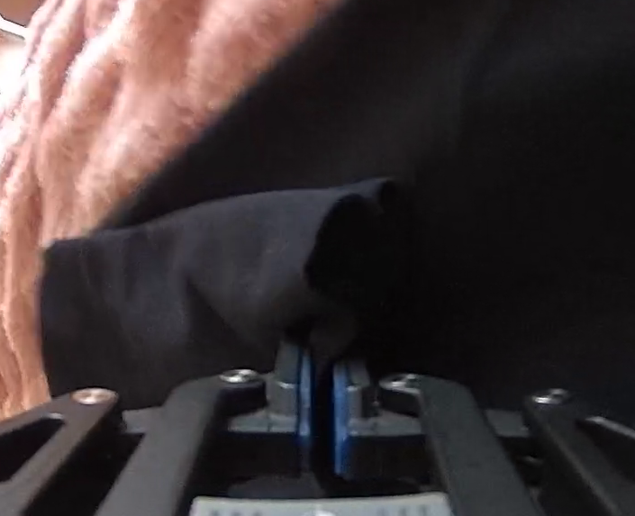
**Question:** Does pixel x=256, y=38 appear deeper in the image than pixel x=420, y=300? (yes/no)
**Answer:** Yes

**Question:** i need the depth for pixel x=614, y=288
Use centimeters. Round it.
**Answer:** About 13 cm

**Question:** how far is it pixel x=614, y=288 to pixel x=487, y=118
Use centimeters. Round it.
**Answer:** About 5 cm

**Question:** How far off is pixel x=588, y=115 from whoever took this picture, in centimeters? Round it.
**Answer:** About 13 cm

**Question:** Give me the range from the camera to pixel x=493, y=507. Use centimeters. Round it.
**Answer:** About 6 cm

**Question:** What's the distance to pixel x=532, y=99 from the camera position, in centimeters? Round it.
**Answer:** About 13 cm

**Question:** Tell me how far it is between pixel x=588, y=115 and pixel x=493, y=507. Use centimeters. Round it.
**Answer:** About 9 cm

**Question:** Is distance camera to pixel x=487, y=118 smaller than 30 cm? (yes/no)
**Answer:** Yes

